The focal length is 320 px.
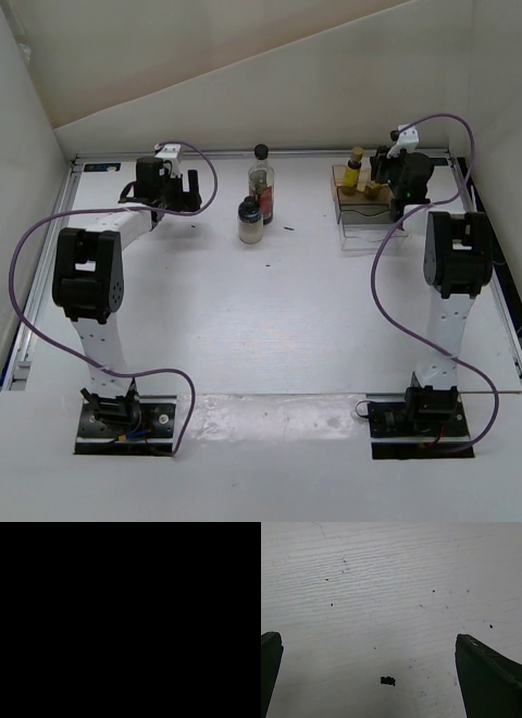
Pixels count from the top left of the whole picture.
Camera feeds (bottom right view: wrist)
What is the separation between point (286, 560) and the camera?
0.213 meters

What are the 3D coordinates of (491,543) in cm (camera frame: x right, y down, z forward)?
(7.5, -5.8, 23.8)

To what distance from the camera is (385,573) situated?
22.4 centimetres

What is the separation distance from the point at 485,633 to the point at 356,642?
0.312 ft

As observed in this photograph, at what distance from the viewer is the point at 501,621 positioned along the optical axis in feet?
0.779

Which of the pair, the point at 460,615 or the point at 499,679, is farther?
the point at 460,615

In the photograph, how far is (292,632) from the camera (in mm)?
212

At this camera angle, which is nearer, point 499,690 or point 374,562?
point 499,690

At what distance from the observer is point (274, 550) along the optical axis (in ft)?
0.696

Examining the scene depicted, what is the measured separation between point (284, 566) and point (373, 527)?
68 mm

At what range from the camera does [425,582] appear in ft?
0.751

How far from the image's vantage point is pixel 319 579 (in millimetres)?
217

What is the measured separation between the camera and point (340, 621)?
218mm

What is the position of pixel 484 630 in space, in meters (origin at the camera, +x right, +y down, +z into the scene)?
(0.068, 0.008, 0.235)

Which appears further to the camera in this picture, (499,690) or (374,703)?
(374,703)

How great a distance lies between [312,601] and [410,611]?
69 mm

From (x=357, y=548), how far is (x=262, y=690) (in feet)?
0.417
